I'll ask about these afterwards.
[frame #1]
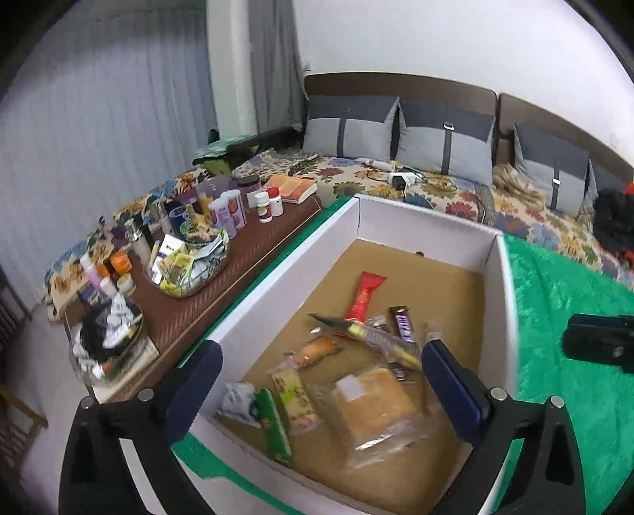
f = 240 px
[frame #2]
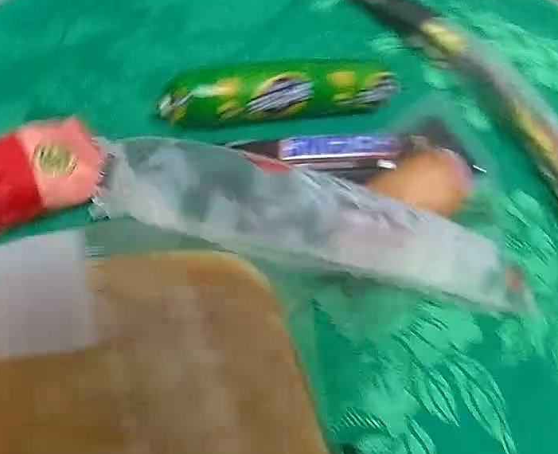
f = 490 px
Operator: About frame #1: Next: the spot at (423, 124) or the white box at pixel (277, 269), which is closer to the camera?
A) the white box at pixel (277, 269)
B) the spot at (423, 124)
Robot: A) the white box at pixel (277, 269)
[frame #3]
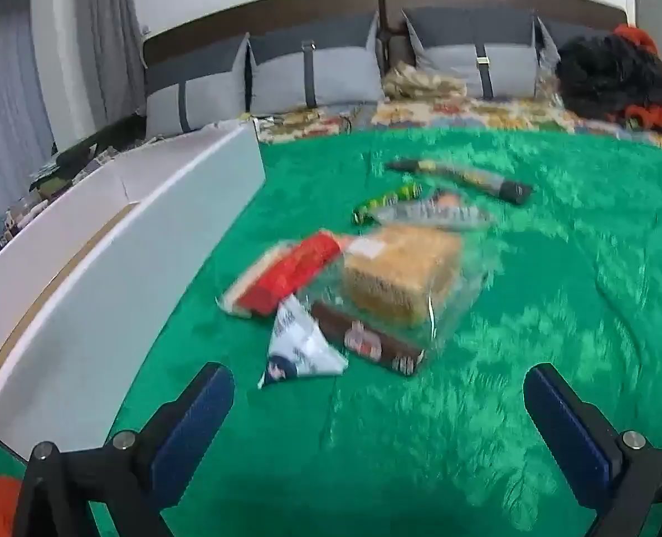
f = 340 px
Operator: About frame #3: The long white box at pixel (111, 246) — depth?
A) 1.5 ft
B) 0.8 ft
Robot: B) 0.8 ft
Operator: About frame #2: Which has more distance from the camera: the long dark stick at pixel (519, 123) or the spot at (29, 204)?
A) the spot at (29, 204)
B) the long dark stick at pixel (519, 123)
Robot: B) the long dark stick at pixel (519, 123)
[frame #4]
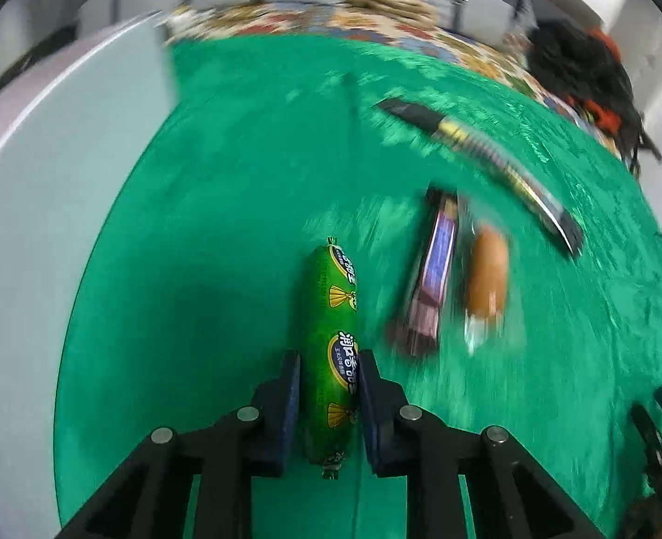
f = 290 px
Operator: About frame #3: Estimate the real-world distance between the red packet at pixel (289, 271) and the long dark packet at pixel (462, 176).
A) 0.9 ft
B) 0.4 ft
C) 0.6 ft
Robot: A) 0.9 ft
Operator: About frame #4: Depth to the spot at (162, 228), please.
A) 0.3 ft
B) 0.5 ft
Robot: B) 0.5 ft
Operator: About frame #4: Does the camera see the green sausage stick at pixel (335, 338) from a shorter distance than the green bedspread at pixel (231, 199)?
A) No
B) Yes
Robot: B) Yes
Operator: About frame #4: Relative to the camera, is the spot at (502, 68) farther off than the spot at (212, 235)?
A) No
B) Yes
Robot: B) Yes
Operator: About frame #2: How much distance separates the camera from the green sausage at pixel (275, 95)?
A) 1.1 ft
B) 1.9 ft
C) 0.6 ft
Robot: C) 0.6 ft
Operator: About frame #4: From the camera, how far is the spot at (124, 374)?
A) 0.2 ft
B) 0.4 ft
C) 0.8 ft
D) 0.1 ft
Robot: B) 0.4 ft
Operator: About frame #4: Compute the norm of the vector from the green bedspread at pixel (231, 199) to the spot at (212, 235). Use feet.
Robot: 0.1 ft
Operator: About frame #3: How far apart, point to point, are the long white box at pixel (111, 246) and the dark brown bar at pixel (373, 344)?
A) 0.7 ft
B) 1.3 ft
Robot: A) 0.7 ft
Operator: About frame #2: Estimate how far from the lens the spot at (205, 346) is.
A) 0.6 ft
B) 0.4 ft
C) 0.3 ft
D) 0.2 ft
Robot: C) 0.3 ft
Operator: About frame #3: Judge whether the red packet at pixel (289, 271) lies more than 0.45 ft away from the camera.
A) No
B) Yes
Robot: B) Yes
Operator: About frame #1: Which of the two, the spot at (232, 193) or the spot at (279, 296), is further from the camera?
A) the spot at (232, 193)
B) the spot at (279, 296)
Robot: A) the spot at (232, 193)
